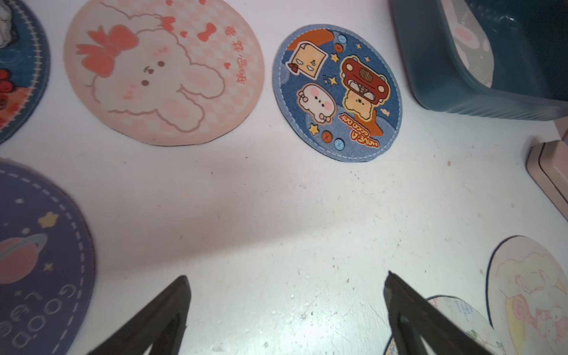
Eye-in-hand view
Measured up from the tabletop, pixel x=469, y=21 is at 1.5 cm.
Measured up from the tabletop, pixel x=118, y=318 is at 0.0 cm.
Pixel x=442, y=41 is 6.3 cm above the tabletop.
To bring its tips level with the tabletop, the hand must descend 9.5 cm.
